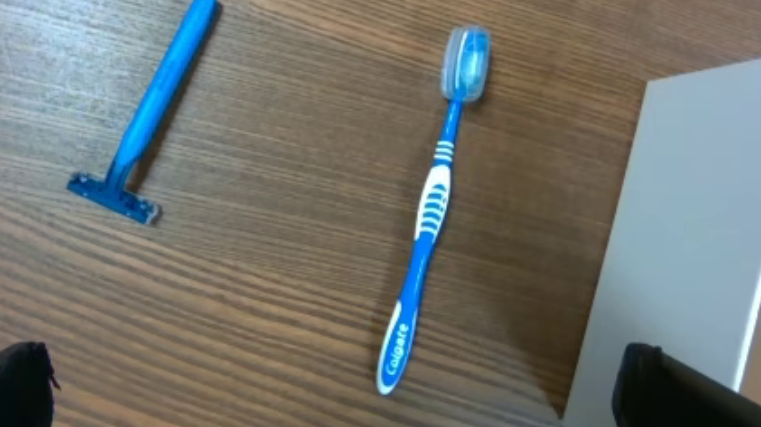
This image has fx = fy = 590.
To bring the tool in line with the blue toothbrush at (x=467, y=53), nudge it right.
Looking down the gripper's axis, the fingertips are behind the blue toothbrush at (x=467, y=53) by 0.201 metres.
